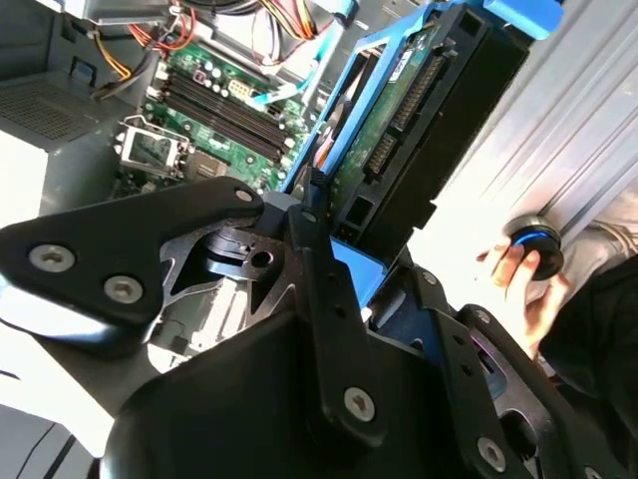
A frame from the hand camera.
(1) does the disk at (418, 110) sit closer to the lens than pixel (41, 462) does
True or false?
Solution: True
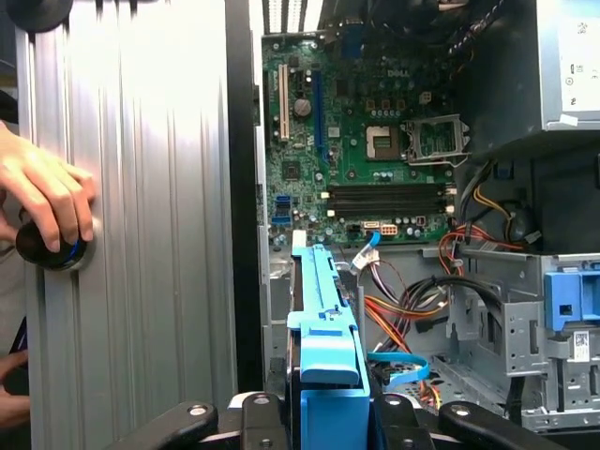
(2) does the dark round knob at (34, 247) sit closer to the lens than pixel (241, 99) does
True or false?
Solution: False
